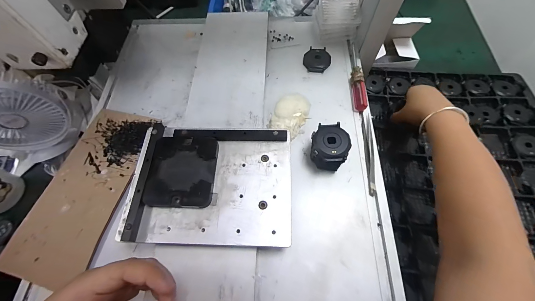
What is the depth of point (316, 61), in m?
0.41
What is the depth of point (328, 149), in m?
0.29
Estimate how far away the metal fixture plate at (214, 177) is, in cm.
28.1
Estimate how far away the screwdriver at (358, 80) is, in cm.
39.1
